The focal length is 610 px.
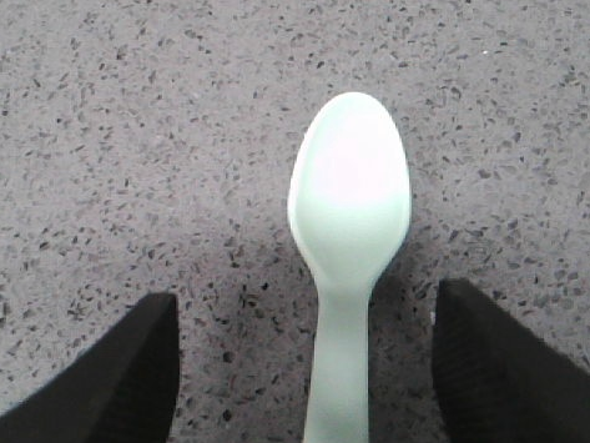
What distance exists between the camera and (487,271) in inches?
6.40

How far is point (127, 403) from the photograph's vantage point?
0.089m

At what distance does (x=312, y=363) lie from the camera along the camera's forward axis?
0.156 m

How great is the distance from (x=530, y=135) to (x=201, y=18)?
10.8 cm

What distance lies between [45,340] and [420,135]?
115mm

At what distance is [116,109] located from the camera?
0.600 feet

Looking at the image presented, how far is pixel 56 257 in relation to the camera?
6.57 inches

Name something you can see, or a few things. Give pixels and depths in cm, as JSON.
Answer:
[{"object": "mint-green spoon", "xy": [349, 192], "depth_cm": 15.8}]

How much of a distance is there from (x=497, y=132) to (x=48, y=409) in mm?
140

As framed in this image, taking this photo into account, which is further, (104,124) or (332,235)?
(104,124)

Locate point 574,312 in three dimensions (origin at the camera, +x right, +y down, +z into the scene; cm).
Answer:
(7.0, 2.3, 15.7)

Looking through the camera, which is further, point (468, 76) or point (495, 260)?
point (468, 76)

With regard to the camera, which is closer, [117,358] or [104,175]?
[117,358]

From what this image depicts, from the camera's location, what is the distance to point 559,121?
6.92 inches

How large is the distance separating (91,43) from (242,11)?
49 millimetres

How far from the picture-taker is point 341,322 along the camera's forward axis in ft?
0.495

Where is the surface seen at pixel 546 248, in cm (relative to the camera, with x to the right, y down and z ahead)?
(6.6, 0.7, 16.2)

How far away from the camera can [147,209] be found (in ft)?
0.559
